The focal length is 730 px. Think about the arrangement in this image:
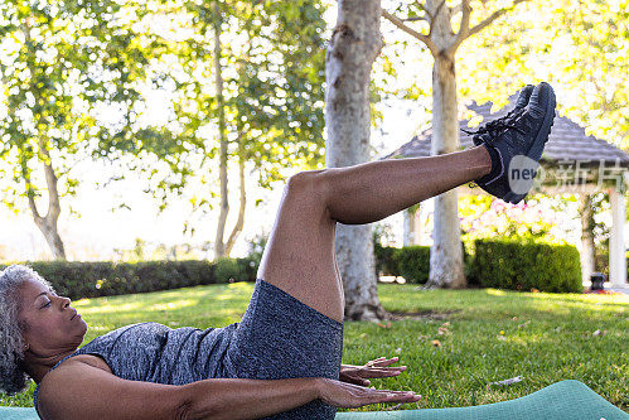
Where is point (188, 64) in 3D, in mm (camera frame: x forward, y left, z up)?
(12566, 2202, 2531)

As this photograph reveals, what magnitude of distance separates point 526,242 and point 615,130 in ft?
34.6

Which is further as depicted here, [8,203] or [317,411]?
[8,203]

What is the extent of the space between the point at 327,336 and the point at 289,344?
0.52 feet

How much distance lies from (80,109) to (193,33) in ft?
15.9

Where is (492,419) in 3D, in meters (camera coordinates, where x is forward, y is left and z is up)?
(3.26, -0.77, -0.91)

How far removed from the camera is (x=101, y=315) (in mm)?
9891

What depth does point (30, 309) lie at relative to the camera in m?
2.79

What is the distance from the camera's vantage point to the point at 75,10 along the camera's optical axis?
9320 millimetres

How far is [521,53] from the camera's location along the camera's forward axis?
536 inches

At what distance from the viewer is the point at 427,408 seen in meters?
3.82

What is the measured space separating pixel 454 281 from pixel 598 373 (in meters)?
9.14

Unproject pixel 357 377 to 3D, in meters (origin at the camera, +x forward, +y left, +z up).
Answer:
(3.14, -0.18, -0.71)

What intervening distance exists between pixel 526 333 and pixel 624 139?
17.7 metres

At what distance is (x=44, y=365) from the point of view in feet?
9.28

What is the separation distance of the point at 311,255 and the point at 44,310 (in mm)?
1064

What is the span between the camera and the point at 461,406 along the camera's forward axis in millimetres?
3750

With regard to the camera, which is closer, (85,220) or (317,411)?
(317,411)

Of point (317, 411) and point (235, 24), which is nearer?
point (317, 411)

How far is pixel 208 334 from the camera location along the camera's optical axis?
9.56ft

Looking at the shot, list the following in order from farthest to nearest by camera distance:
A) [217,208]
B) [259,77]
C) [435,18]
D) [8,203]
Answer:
1. [217,208]
2. [259,77]
3. [8,203]
4. [435,18]

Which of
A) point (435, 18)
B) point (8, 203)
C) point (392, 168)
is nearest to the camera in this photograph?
point (392, 168)

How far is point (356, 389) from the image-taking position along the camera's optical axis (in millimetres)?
2631
